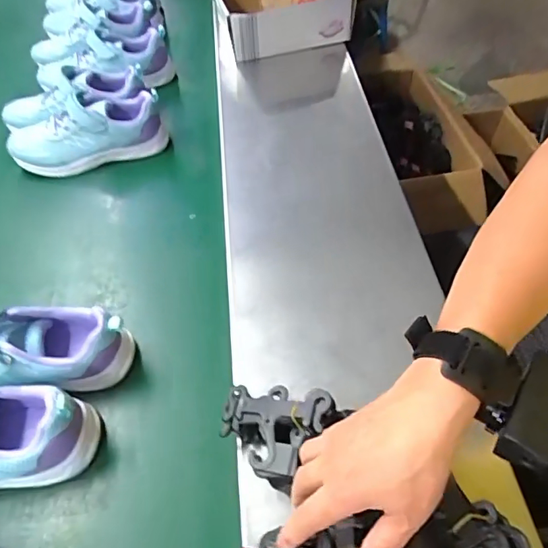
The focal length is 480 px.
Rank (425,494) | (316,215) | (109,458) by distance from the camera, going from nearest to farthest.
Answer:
(425,494) → (109,458) → (316,215)

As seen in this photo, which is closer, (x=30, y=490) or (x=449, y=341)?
(x=449, y=341)

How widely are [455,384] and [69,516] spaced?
14.66 inches

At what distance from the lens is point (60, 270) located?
625 mm

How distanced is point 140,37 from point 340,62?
1.261ft

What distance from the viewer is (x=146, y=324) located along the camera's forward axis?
1.950ft

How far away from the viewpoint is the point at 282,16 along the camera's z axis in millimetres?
823

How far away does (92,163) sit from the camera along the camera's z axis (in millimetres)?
729

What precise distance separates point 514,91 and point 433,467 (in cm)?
165.3

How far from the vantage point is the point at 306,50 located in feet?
2.901

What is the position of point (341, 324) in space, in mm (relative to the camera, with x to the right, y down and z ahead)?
(72, 54, 520)

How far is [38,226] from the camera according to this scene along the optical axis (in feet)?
2.133

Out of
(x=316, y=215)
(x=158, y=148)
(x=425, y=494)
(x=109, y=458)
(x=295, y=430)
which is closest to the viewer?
(x=425, y=494)

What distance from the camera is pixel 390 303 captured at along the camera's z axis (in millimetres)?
546

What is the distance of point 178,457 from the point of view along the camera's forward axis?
53.4 cm

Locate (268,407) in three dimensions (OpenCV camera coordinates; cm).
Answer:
(-0.5, 12.0, 43.7)

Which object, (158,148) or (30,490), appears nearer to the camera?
(30,490)

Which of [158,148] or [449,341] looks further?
[158,148]

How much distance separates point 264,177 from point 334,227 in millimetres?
124

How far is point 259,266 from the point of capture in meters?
0.583

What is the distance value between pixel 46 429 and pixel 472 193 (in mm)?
941

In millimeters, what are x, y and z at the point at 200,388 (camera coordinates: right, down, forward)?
(-90, 137, 583)

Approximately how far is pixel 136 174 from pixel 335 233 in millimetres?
334
